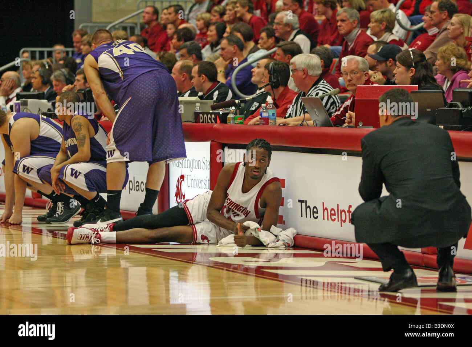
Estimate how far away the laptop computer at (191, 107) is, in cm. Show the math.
Edge pixels: (179, 103), (213, 103)
True size ~ 35.2 cm
Size in the image = 213 - 179 = 34 px
Focal length ~ 1480 px
Distance = focal length * true size / size in the image = 1480 * 35.2 / 34 = 1532.2 cm
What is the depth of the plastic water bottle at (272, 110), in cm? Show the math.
Edge pixels: (269, 95), (273, 125)
True size ~ 26.9 cm
Size in the image = sqrt((273 - 269)**2 + (125 - 95)**2) = 30 px
Distance = focal length * true size / size in the image = 1480 * 26.9 / 30 = 1327.1 cm
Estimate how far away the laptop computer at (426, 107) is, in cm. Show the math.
Edge pixels: (413, 102), (446, 102)
True size ~ 23.4 cm
Size in the image = 446 - 413 = 33 px
Distance = focal length * true size / size in the image = 1480 * 23.4 / 33 = 1049.5 cm
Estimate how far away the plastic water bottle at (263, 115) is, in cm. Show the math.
Edge pixels: (263, 103), (264, 125)
True size ~ 19.8 cm
Size in the image = sqrt((264 - 263)**2 + (125 - 103)**2) = 22 px
Distance = focal length * true size / size in the image = 1480 * 19.8 / 22 = 1332.0 cm
